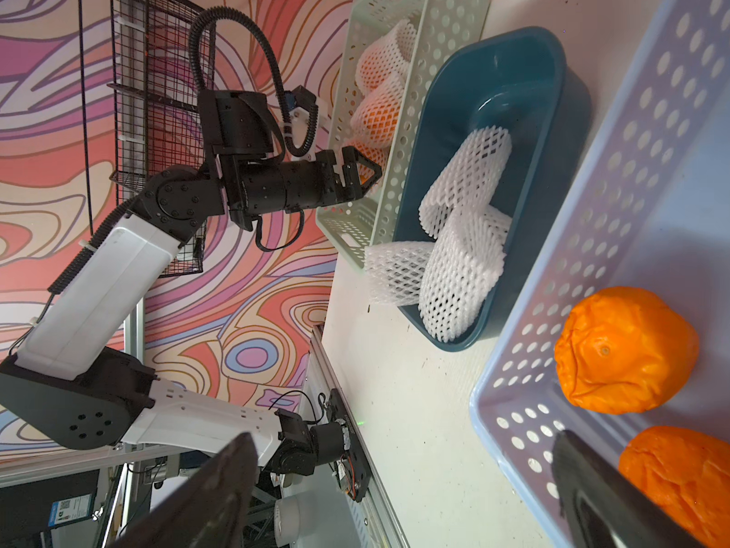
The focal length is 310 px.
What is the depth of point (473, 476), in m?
0.326
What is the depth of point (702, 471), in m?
0.139
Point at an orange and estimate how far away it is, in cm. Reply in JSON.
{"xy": [627, 347], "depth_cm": 16.7}
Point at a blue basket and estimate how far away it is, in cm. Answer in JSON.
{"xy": [505, 82], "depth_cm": 30.0}
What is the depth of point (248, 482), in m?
0.091
